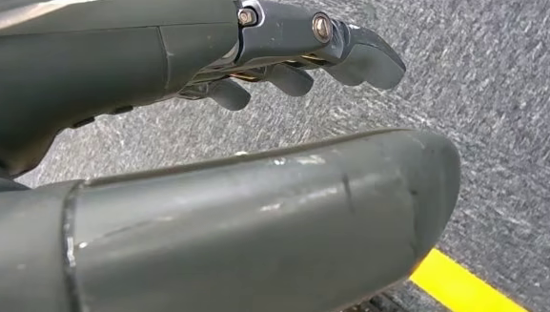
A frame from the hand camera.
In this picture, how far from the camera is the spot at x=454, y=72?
66.5 cm.

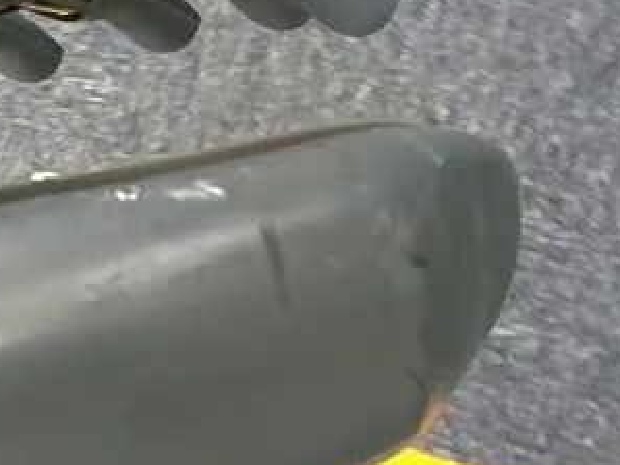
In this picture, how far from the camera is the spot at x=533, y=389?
64.5 cm.

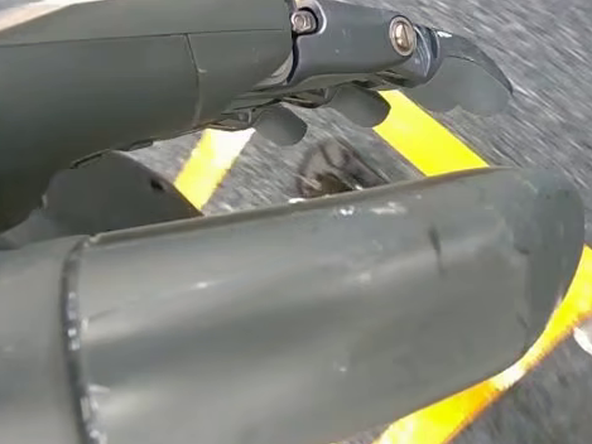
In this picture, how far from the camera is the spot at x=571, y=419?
64.9 cm.

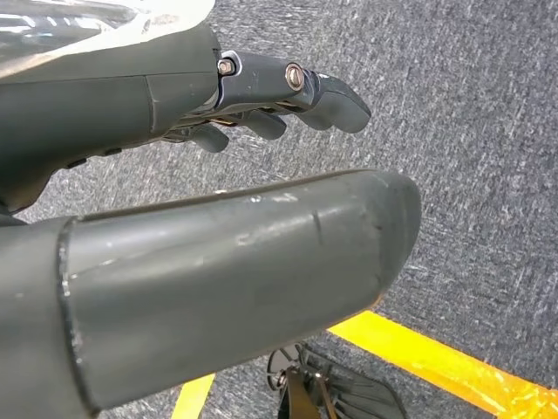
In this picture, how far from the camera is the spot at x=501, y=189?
59.7 cm.

